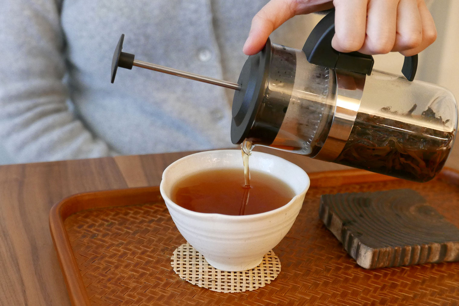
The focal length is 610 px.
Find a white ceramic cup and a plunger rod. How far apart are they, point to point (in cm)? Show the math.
White ceramic cup: pixel (234, 230), depth ≈ 45.3 cm
Plunger rod: pixel (186, 75), depth ≈ 48.9 cm
Offset in the image plane ≈ 12.6 cm
Depth offset = 48.9 - 45.3 = 3.6 cm
Distance = sqrt(offset in the image plane^2 + depth offset^2) = sqrt(12.6^2 + 3.6^2) = 13.1 cm
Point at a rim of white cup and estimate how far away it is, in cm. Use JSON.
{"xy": [231, 215], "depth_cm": 45.2}
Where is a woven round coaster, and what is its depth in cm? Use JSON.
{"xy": [220, 277], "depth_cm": 49.4}
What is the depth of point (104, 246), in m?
0.527
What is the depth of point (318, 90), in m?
0.487
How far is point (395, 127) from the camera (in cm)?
49.0
